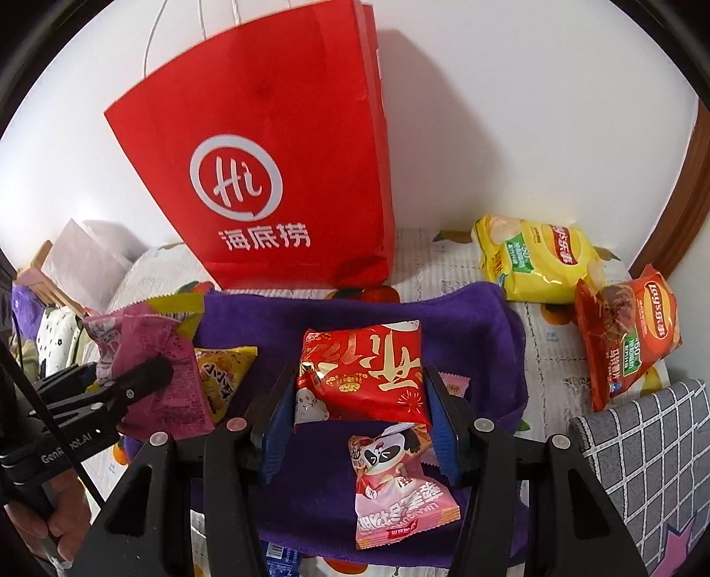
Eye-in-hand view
(1) How far is the fruit-print tablecloth at [444, 266] from me, looking through this camera?
Options: 61.3 cm | 30.8 cm | 15.5 cm
Solution: 30.8 cm
(2) Going by depth from the camera, is the spot at [393, 527] the nearer one relative to the spot at [266, 161]?
Options: No | Yes
Solution: Yes
(3) What distance separates the panda packet at [400, 484] from the camera?
Options: 13.1 cm | 22.6 cm
Solution: 13.1 cm
(4) I need the actual distance from the fruit-print tablecloth at [444, 266] to the panda packet at [400, 484], not the on-screen one.
Options: 24.1 cm | 41.0 cm
Solution: 24.1 cm
(5) The spot at [483, 327] and the spot at [207, 283]: which one is nearer to the camera?
Options: the spot at [207, 283] | the spot at [483, 327]
Solution: the spot at [483, 327]
